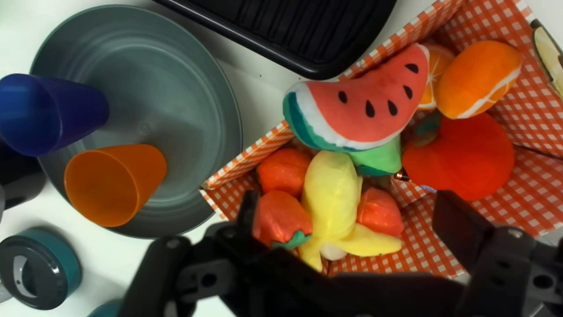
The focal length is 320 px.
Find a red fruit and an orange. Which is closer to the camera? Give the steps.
Red fruit: pixel (461, 158), depth ~ 24.4 cm
Orange: pixel (479, 79), depth ~ 21.7 cm
Comparison: 21.7 < 24.4
Answer: orange
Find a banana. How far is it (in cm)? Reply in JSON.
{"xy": [331, 198], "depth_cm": 27.2}
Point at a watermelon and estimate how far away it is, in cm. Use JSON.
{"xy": [364, 94], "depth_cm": 19.8}
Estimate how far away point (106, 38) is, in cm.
34.6
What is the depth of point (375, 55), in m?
0.220
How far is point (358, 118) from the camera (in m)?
0.190
